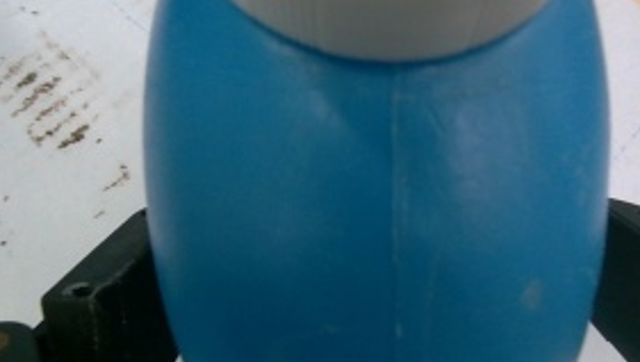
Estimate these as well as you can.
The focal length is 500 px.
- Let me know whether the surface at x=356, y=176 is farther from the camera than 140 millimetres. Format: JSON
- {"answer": false}
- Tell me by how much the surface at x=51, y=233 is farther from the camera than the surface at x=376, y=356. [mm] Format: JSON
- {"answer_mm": 161}
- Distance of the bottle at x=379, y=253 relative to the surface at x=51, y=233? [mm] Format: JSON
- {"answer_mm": 206}
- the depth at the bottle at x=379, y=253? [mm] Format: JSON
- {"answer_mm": 57}
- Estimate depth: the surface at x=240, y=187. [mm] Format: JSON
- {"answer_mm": 59}
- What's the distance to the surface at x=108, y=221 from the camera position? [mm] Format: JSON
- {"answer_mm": 222}
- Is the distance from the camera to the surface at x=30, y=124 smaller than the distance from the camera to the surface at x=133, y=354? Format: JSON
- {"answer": false}
